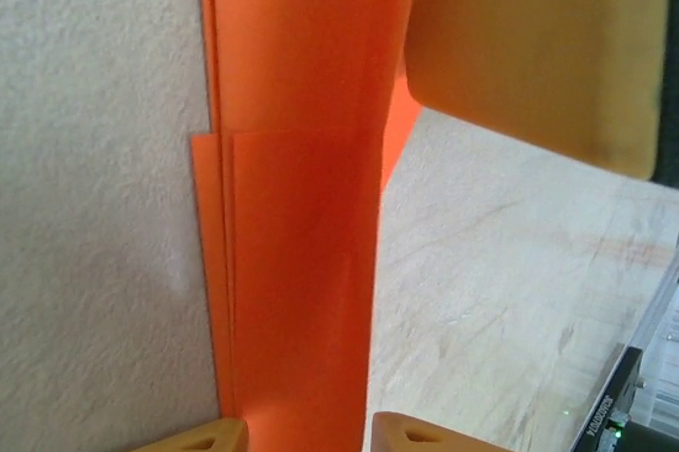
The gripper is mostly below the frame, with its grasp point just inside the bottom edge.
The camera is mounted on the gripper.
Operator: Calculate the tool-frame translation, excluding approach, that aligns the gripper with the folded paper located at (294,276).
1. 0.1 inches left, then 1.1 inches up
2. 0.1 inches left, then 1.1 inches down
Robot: 1
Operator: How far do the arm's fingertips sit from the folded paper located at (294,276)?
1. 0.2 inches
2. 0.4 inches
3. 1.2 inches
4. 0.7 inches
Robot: 3
